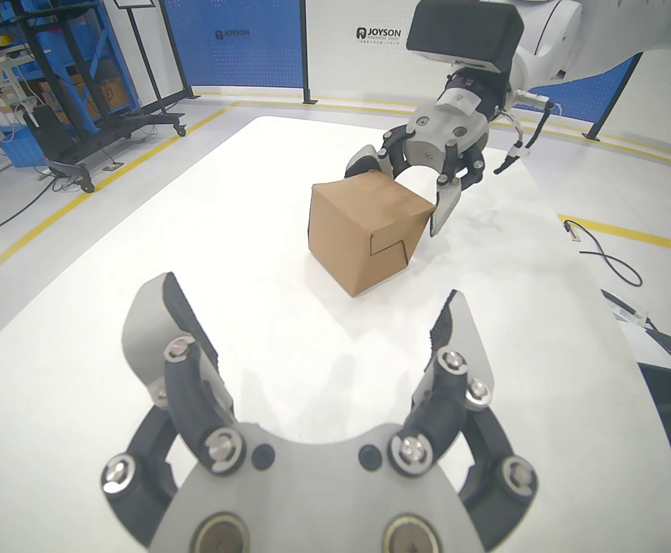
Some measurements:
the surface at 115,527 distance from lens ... 5 inches
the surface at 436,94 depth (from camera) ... 96 inches
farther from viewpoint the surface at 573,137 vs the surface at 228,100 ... the surface at 228,100
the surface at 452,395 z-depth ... 3 inches
